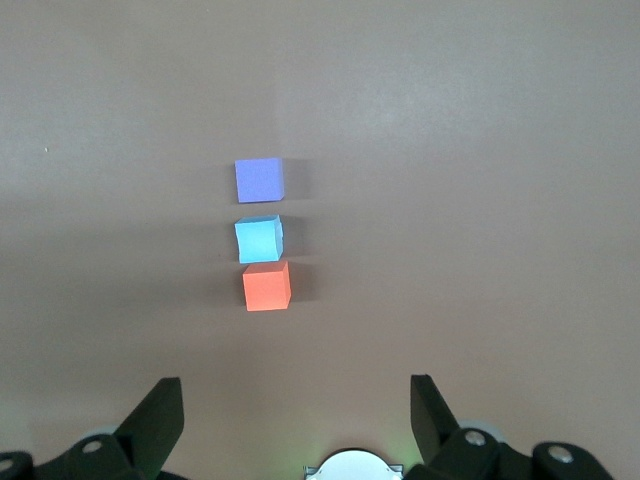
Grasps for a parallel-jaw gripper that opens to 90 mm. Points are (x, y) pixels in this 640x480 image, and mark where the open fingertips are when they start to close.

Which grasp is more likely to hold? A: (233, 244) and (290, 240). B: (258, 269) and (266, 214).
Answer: A

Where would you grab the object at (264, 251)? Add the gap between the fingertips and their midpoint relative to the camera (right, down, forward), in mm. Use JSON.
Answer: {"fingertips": [[236, 242], [287, 232]], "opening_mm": 82, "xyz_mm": [-94, -6, 597]}

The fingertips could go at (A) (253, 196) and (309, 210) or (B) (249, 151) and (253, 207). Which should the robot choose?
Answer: B

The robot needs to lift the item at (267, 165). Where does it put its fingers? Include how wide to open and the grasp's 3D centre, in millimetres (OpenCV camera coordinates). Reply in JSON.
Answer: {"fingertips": [[235, 180], [290, 177]], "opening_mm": 82, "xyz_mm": [-89, -92, 575]}

